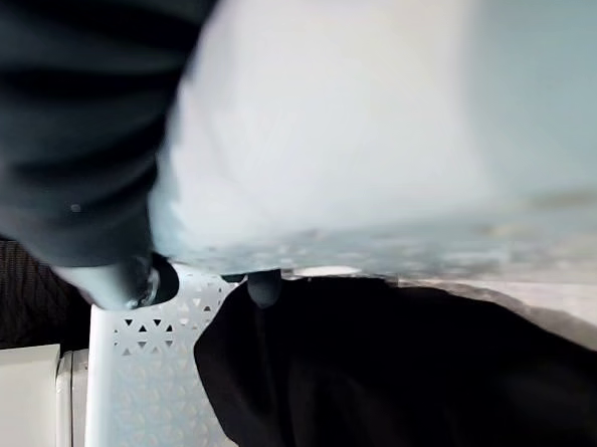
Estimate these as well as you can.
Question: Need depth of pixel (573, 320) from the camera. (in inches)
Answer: ~5.6in.

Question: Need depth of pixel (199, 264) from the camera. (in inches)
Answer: ~4.0in.

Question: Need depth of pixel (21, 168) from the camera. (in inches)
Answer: ~1.8in.

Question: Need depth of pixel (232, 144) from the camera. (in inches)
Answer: ~2.3in.

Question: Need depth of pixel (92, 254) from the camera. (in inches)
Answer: ~2.8in.

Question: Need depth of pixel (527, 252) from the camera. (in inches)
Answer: ~3.6in.

